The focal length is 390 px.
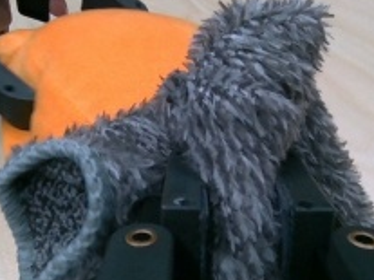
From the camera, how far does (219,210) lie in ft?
0.25

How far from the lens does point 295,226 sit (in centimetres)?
7.0

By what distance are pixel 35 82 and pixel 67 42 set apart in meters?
0.02

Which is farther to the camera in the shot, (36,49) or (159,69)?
(36,49)

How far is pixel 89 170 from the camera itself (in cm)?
8.4

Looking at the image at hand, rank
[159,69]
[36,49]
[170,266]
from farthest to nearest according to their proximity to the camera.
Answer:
[36,49] > [159,69] > [170,266]

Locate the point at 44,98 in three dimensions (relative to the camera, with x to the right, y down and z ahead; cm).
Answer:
(-4.8, -1.4, 13.4)

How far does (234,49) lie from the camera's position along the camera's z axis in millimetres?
83

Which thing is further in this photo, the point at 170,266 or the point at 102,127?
the point at 102,127

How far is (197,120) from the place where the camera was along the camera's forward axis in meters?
0.08

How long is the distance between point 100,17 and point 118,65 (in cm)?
3.7

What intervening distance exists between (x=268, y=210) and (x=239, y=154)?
0.040 ft

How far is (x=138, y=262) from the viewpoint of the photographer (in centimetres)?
6.1

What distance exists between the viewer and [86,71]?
123 mm

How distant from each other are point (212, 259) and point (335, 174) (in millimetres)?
41

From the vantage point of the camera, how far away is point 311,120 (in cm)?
9.4

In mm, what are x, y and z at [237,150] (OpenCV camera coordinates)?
(10, 2, 79)

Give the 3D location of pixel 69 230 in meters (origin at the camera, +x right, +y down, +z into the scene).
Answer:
(-0.027, 0.021, 0.092)

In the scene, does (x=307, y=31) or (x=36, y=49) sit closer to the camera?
(x=307, y=31)

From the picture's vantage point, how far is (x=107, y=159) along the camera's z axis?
0.09 m

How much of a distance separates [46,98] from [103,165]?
0.196ft

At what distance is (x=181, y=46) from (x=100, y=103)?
0.03m

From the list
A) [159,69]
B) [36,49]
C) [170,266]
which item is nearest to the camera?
[170,266]
